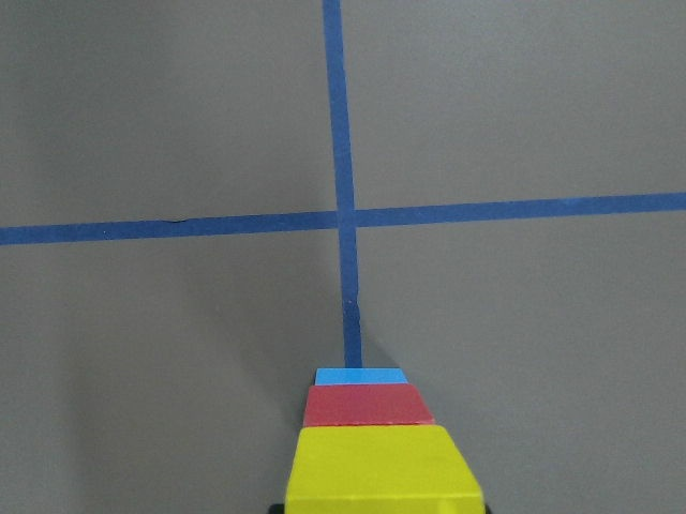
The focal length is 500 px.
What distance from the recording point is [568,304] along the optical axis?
28.3 centimetres

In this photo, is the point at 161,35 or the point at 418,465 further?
the point at 161,35

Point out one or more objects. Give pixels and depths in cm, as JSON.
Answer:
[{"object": "yellow block", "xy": [381, 471], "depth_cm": 14.8}]

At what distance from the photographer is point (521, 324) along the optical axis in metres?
0.283

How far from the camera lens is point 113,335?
11.22 inches

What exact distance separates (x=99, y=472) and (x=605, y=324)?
30.4 cm

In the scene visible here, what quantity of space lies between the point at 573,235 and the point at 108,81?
0.903 ft

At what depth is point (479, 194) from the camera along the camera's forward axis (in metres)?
0.280

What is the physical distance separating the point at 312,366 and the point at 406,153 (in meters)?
0.132

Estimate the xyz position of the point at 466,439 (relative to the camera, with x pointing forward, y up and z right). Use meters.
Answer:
(0.287, -0.104, 0.071)

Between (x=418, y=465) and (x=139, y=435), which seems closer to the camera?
(x=418, y=465)

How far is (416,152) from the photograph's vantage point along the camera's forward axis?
27.9 cm

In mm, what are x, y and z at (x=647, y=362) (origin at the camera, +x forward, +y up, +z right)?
(284, -59, 175)

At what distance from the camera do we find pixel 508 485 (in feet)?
0.945

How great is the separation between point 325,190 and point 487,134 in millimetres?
96

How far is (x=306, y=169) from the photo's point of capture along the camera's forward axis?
0.918 feet

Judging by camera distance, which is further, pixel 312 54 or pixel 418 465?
pixel 312 54

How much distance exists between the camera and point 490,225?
0.281m
